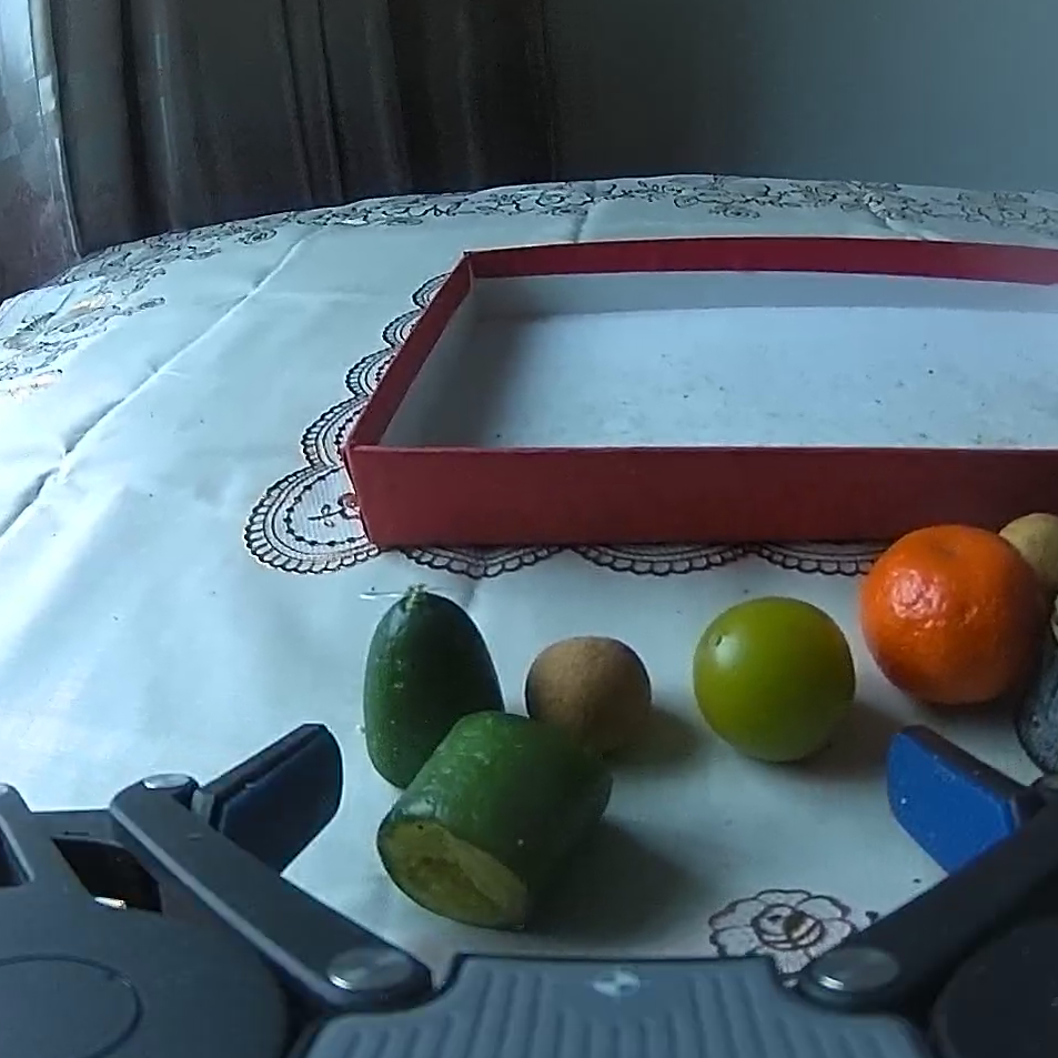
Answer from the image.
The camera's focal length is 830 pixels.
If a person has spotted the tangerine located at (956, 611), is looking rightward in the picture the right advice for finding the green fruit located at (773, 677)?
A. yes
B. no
B

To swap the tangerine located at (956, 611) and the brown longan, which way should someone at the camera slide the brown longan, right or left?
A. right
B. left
A

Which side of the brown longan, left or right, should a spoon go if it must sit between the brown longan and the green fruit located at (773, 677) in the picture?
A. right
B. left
A

